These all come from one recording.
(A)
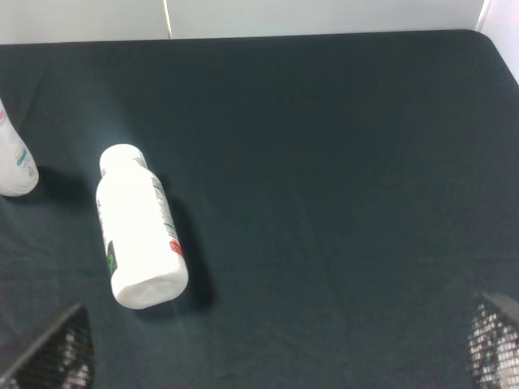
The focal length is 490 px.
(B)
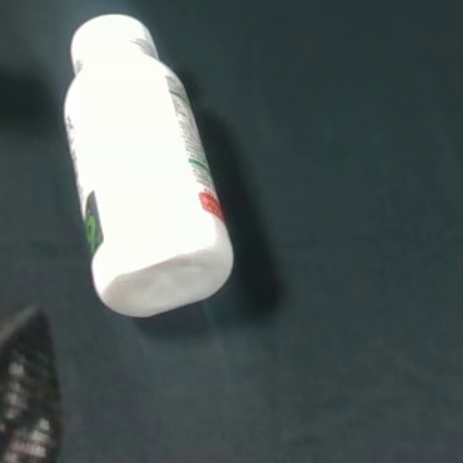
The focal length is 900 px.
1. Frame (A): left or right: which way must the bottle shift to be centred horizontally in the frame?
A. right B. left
A.
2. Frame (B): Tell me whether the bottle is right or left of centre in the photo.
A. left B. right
A.
